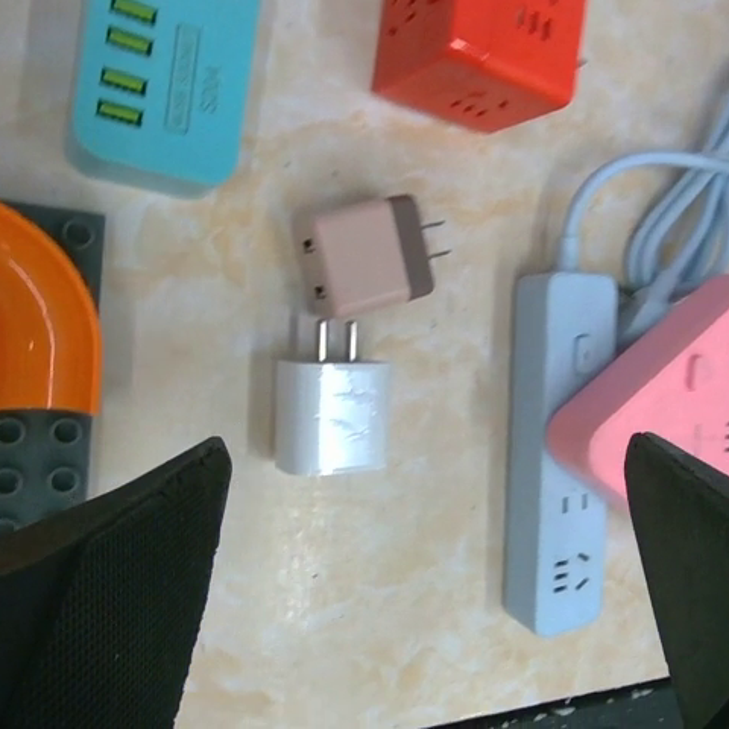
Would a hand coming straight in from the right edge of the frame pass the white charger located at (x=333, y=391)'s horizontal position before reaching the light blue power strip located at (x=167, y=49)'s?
yes
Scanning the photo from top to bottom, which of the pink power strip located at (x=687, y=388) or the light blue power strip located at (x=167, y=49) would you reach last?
the pink power strip
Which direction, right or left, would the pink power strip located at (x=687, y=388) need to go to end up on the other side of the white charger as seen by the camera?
left
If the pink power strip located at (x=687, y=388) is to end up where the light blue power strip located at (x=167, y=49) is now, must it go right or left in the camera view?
left
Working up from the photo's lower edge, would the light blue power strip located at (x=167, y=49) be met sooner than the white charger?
no
